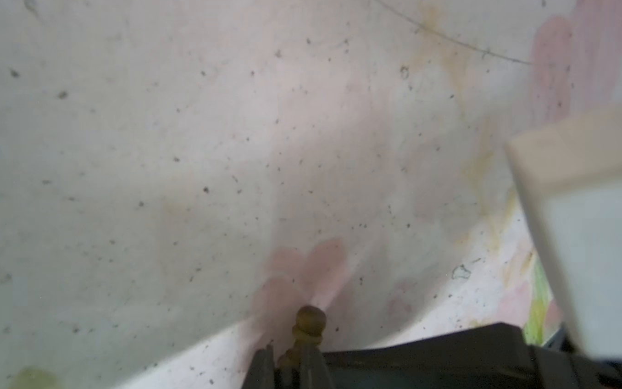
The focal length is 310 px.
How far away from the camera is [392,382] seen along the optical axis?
0.112 metres

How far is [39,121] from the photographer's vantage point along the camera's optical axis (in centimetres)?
6.4

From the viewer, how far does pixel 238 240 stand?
99 mm

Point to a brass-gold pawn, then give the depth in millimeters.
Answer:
[311, 319], 114 millimeters

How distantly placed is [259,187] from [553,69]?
17.1cm

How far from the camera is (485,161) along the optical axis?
162mm

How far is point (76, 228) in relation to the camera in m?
0.073

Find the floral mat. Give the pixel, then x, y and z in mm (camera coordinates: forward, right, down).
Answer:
[184,114], at (80, -34, -20)

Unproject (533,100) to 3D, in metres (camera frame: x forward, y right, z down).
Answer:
(0.170, 0.115, -0.046)

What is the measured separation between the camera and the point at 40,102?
6.3 cm

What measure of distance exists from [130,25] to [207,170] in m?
0.038

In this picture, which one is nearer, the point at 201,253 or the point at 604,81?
the point at 201,253

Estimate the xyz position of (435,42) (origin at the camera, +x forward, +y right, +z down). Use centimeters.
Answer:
(12.2, 4.7, -5.4)

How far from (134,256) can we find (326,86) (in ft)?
0.249

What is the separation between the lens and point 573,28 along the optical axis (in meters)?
0.171

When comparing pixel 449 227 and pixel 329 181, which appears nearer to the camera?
pixel 329 181

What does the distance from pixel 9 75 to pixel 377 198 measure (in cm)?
11.6

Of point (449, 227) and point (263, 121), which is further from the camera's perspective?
point (449, 227)

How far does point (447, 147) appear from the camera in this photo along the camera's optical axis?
0.469ft
